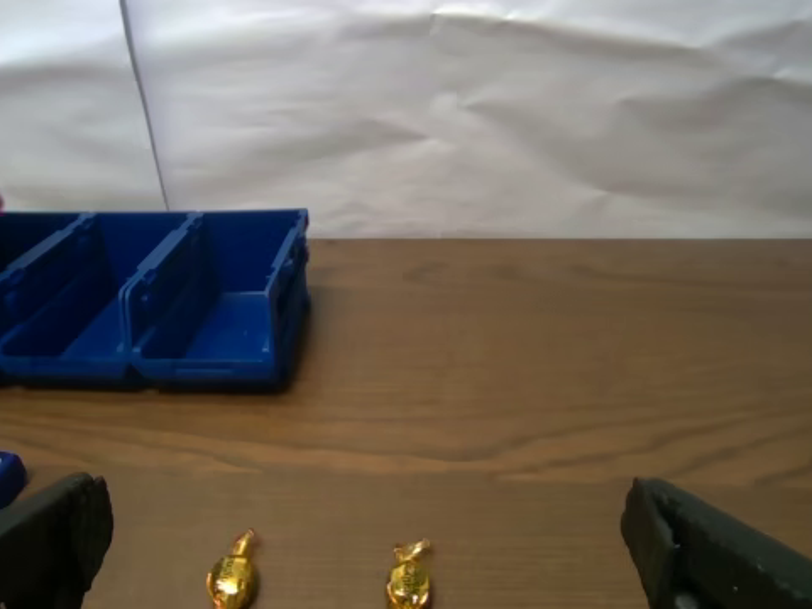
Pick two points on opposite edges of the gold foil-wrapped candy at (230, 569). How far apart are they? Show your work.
Physical size ≈ 2.0 cm
Edge pixels: (212, 569), (254, 569)
Size in pixels = 254 - 212 = 42 px
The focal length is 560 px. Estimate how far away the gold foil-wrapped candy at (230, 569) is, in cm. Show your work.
Distance = focal length * physical size / size in pixels = 560 * 2.0 / 42 = 26.7 cm
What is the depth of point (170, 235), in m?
0.431
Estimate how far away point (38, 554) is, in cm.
7.6
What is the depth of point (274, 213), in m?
0.473
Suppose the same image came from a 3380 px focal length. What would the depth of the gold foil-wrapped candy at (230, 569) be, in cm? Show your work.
Distance = focal length * physical size / size in pixels = 3380 * 2.0 / 42 = 161.0 cm
